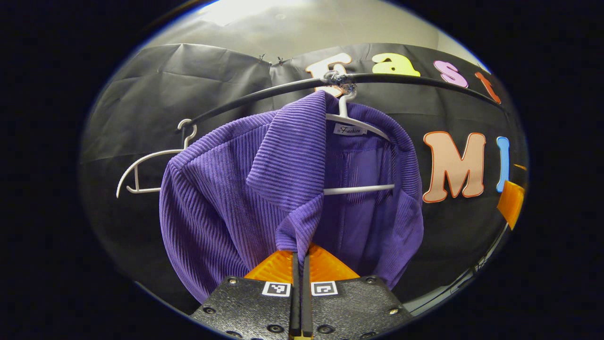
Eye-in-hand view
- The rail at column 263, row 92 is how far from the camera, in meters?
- Close to 0.205 meters.
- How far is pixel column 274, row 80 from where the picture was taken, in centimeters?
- Around 78.4 centimeters.
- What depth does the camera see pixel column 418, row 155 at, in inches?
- About 16.6 inches.
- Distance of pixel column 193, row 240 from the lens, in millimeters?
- Looks like 104 millimeters.
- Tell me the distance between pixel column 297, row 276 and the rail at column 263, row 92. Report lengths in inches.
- It's about 10.4 inches.
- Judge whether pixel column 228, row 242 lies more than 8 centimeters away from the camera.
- Yes
